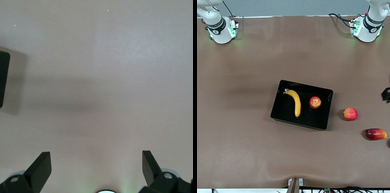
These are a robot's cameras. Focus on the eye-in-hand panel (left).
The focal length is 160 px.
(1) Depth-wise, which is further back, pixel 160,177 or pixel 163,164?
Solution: Pixel 163,164
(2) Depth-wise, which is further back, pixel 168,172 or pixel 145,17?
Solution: Pixel 145,17
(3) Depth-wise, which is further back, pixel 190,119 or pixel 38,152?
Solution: Pixel 38,152
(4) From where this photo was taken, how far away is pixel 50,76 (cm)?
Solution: Approx. 60.6 centimetres
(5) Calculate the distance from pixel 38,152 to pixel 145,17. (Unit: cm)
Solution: Approx. 68.5 centimetres
